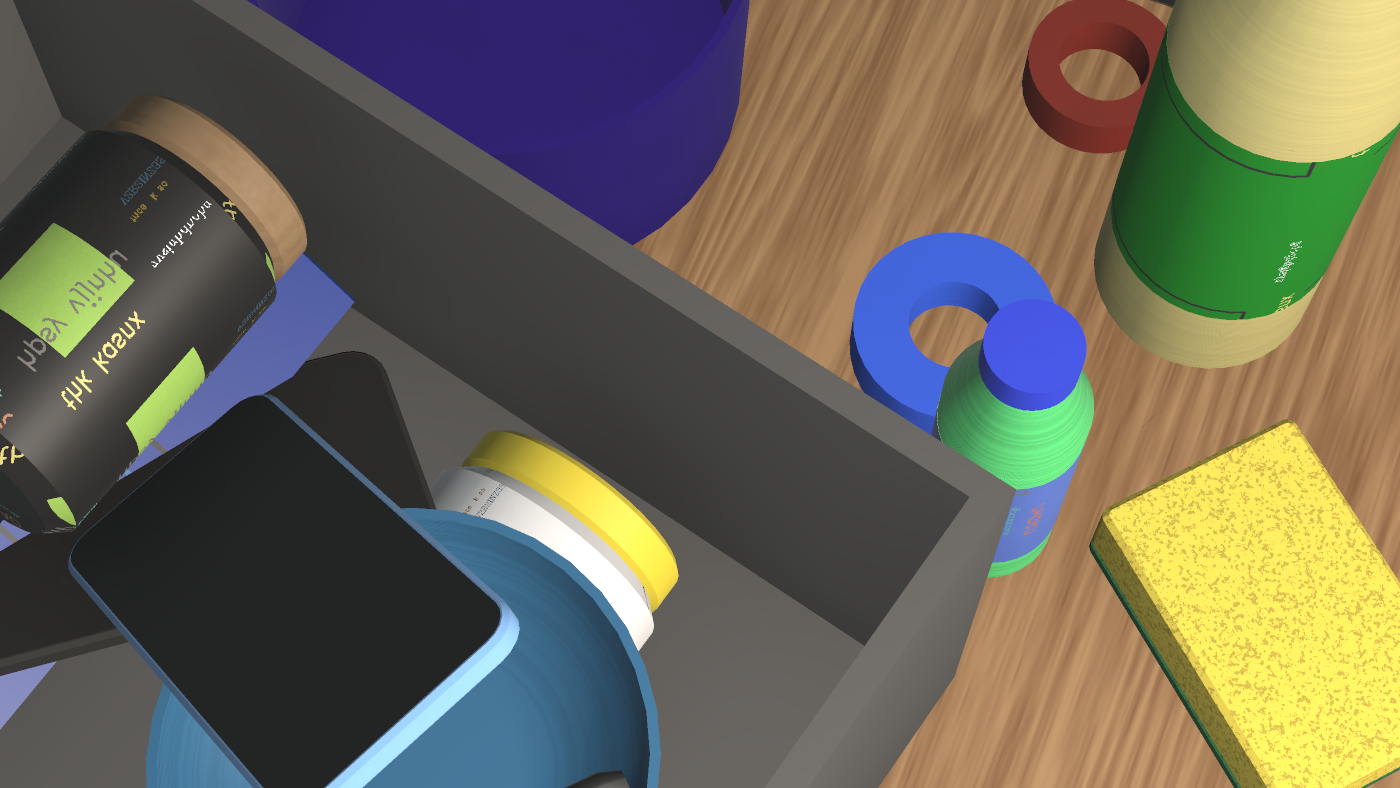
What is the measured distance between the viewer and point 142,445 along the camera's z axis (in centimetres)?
76.9

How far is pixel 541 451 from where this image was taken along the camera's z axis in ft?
2.724

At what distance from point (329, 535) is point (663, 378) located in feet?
0.387

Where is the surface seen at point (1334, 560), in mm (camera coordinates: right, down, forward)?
(204, 53, 871)

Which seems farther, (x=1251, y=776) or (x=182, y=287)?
(x=1251, y=776)

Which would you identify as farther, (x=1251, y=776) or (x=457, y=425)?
(x=457, y=425)

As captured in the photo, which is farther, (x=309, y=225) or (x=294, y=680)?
(x=309, y=225)

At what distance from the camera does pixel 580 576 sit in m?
0.762

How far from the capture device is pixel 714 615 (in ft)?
2.928

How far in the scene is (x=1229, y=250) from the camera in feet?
2.793

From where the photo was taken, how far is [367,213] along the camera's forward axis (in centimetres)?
84.5

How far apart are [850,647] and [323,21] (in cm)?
29.9

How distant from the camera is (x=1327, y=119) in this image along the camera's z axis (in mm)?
771

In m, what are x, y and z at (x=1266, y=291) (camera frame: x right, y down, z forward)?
(0.183, -0.033, 0.877)

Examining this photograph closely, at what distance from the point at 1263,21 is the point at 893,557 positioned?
7.42 inches

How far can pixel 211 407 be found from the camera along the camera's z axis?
82.5 centimetres

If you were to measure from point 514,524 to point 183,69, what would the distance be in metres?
0.177

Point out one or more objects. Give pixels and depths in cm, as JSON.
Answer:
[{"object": "jar", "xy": [126, 297], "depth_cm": 74.9}, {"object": "bottle", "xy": [1021, 417], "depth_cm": 79.7}]
